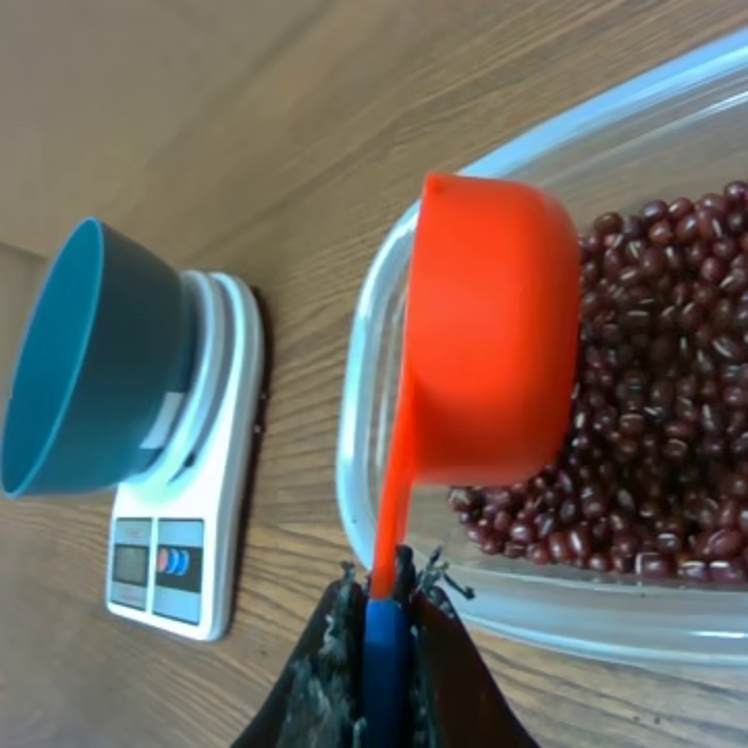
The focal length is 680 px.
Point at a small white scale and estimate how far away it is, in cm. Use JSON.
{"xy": [177, 501], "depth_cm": 39.2}
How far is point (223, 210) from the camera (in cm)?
53.1
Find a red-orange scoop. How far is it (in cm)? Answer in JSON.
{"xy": [491, 283], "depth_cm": 11.0}
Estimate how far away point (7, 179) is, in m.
0.82
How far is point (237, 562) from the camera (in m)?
0.37
